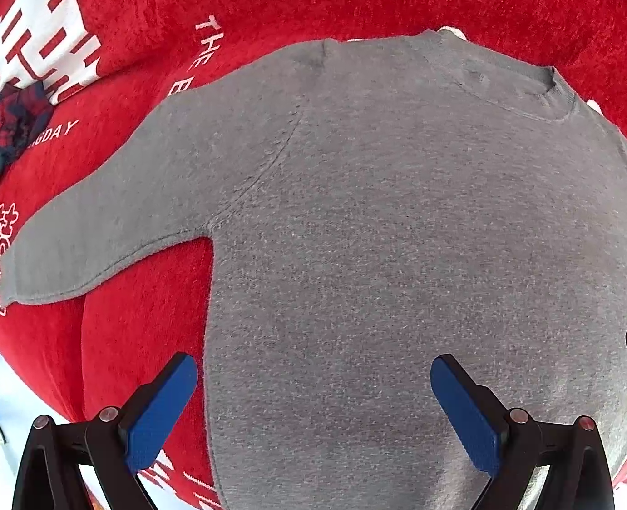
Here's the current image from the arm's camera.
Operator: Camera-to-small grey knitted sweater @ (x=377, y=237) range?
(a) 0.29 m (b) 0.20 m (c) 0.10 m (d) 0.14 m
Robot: d
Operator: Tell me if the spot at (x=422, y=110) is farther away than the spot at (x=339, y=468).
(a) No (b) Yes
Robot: b
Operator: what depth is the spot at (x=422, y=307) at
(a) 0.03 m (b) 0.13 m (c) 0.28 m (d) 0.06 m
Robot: b
